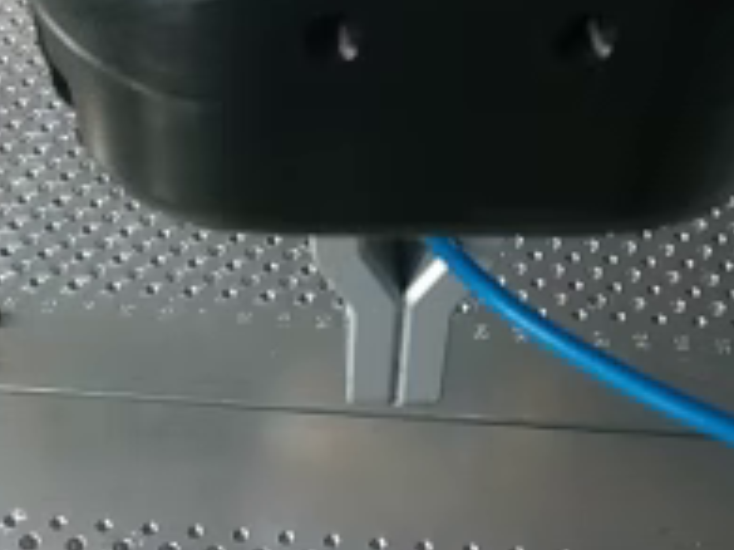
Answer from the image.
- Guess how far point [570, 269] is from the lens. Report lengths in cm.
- 61.0 centimetres.
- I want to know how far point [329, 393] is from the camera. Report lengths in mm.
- 545 millimetres.
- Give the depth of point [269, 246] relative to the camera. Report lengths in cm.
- 60.9 centimetres.
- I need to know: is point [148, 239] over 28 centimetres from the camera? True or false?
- True.
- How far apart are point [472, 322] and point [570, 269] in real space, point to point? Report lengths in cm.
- 6.6 centimetres.
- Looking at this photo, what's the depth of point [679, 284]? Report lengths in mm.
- 607 millimetres.
